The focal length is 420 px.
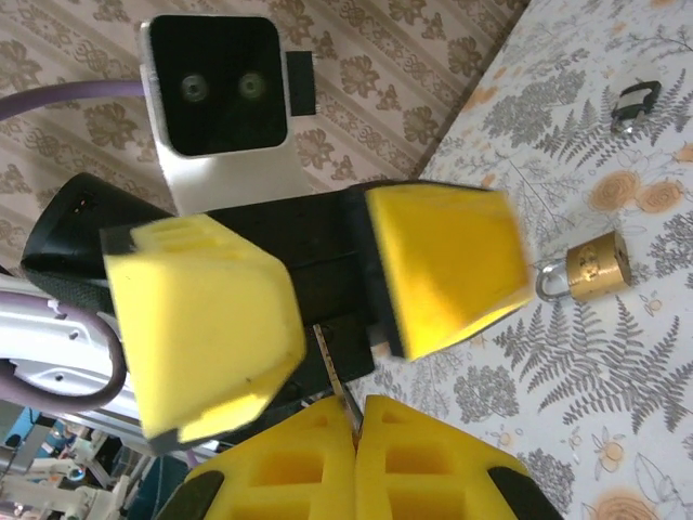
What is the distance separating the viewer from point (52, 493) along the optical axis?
3.332 ft

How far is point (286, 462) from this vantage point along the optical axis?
7.2 centimetres

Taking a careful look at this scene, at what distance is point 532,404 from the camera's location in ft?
1.05

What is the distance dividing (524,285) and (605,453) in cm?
23.2

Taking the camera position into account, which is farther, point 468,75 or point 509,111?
point 468,75

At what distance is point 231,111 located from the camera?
13.6cm

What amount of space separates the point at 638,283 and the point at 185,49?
318 mm

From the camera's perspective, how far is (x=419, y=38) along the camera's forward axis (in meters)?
0.71

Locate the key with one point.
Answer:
[338,382]

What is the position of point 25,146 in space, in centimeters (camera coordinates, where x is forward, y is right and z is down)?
(59.3, -46.0, -16.0)

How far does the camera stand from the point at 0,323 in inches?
11.15

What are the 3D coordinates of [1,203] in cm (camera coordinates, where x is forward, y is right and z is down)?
(60.1, -50.0, -8.1)

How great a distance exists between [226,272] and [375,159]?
706 mm

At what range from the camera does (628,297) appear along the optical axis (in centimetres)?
29.8

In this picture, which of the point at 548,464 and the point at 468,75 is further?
the point at 468,75

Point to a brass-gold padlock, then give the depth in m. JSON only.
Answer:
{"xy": [593, 269], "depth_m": 0.313}

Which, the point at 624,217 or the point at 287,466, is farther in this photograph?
the point at 624,217

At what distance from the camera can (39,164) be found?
603 mm

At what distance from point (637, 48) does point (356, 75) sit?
1.331 feet
